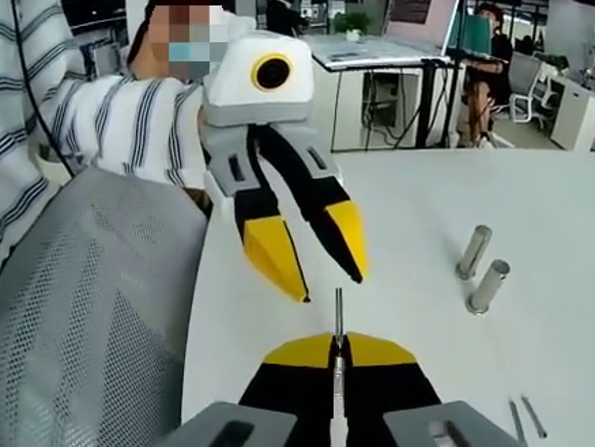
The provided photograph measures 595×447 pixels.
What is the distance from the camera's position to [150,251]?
302mm

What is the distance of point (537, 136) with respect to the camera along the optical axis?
2350 millimetres

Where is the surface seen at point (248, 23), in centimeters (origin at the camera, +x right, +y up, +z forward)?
(-4.0, 14.8, 17.7)

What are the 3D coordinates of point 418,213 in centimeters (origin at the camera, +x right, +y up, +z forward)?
(16.5, 1.3, 37.1)

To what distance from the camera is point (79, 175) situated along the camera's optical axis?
0.245m

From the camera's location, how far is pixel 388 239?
339mm

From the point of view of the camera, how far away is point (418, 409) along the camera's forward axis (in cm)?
5.6

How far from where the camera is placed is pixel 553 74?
1.948 metres

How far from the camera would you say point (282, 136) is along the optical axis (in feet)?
0.649

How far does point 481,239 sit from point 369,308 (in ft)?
0.431

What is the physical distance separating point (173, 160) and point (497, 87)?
220.8 cm

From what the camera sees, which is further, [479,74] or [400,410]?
[479,74]

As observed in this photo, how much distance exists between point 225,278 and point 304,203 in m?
0.172

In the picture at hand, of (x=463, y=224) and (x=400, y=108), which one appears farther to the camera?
(x=400, y=108)

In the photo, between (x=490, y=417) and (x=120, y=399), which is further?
(x=120, y=399)

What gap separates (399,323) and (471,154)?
42.3 centimetres

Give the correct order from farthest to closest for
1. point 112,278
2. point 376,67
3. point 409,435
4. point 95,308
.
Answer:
point 376,67, point 112,278, point 95,308, point 409,435

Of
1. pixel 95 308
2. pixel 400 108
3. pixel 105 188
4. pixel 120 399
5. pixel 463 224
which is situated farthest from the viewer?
pixel 400 108

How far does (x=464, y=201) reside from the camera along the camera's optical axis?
385 millimetres

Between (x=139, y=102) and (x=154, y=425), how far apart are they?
0.310 meters

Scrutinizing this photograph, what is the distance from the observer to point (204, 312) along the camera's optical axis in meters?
0.276

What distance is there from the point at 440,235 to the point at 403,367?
29.7 centimetres

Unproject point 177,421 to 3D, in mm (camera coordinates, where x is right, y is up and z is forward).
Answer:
(-125, -200, 223)
